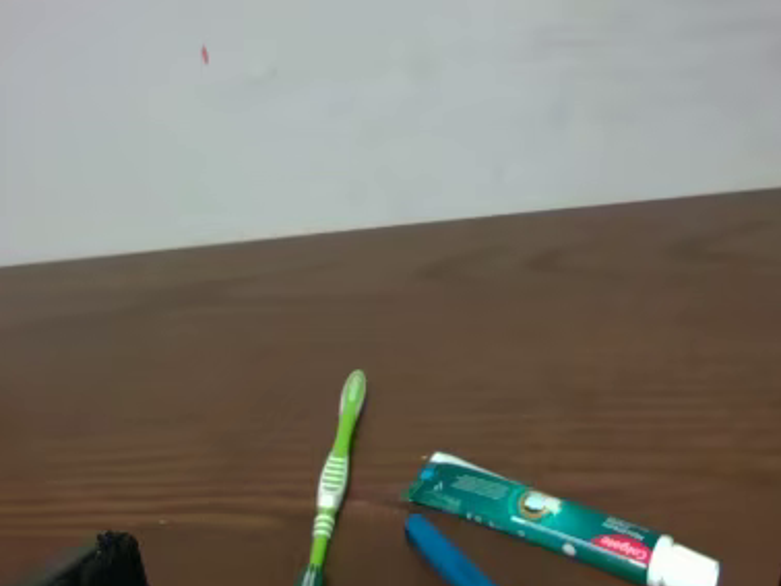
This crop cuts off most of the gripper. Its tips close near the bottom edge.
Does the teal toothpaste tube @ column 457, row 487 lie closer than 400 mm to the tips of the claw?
yes
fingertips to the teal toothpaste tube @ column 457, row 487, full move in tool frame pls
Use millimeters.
right by 5 / down by 136 / forward by 180
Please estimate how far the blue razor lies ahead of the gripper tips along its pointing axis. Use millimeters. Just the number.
136
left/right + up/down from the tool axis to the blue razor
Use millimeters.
right by 1 / down by 139
